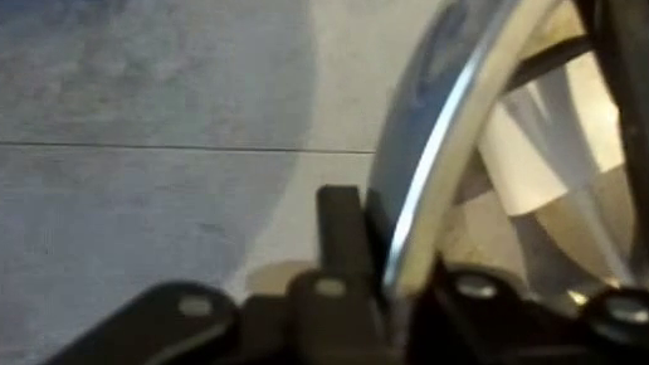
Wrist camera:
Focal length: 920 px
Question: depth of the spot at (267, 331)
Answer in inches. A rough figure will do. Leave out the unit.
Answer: 5

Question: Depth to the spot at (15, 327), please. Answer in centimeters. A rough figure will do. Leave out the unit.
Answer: 34

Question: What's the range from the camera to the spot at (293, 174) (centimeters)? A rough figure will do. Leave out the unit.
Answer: 37

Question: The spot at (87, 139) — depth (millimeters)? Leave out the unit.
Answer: 321

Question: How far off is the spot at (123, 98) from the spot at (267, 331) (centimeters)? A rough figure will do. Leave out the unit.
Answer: 21

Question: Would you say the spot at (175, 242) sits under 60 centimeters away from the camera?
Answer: Yes.

